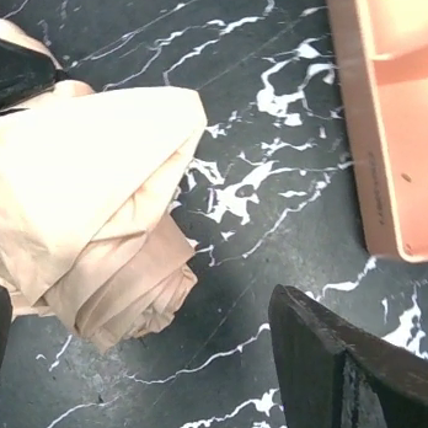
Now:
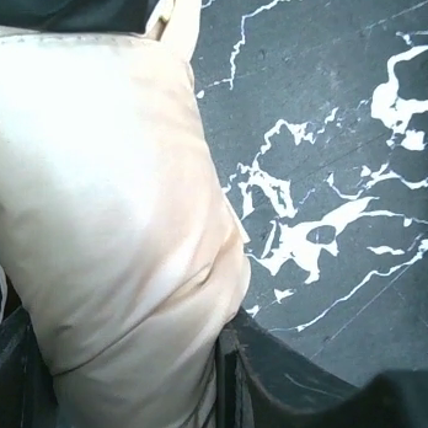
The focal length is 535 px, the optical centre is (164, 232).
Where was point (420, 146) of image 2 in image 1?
[298, 122]
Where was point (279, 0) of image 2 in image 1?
[185, 57]
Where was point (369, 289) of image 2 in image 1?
[288, 221]
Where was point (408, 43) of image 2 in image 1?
[273, 62]
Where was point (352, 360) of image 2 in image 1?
[285, 274]
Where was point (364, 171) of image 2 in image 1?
[264, 145]
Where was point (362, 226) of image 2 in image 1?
[272, 181]
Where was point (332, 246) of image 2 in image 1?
[254, 197]
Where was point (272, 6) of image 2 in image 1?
[181, 62]
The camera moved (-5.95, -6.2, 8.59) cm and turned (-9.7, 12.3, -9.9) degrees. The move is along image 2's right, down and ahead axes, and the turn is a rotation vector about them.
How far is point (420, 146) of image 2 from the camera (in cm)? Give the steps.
Match in image 1: (298, 122)
Lens distortion: small
Corrected for the turn = (298, 122) rotated by (9.7, -12.3, 9.9) degrees = (209, 45)
Shift in x = 209 − 420 = -211 px
Pixels from centre = 209 − 164 = 45 px
Depth = (focal length × move right − pixels from centre × move ahead) ÷ shift = (535 × (-5.95) − 45 × 8.59) ÷ (-211) = (-3183.25 − 386.55) ÷ (-211) = -3569.8 ÷ (-211) = 16.9 cm
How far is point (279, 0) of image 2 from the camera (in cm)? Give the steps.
Match in image 1: (185, 57)
Lens distortion: small
Corrected for the turn = (185, 57) rotated by (9.7, -12.3, 9.9) degrees = (108, -56)
Shift in x = 108 − 279 = -171 px
Pixels from centre = 108 − 164 = -56 px
Depth = (focal length × move right − pixels from centre × move ahead) ÷ shift = (535 × (-5.95) − (-56) × 8.59) ÷ (-171) = (-3183.25 − (-481.04)) ÷ (-171) = -2702.21 ÷ (-171) = 15.8 cm
